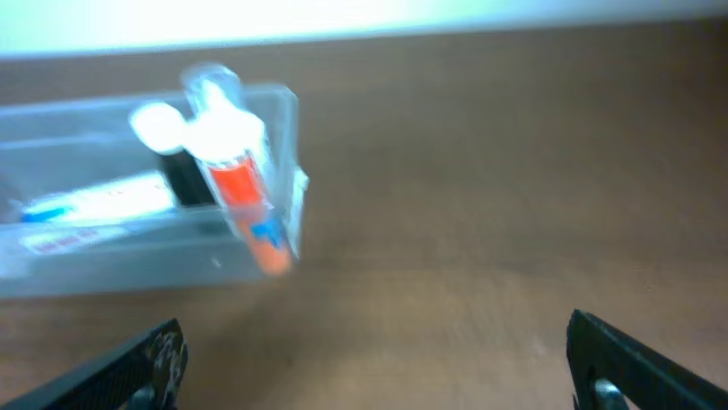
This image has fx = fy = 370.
* **jaw tip to the container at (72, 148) distance:** 36 cm
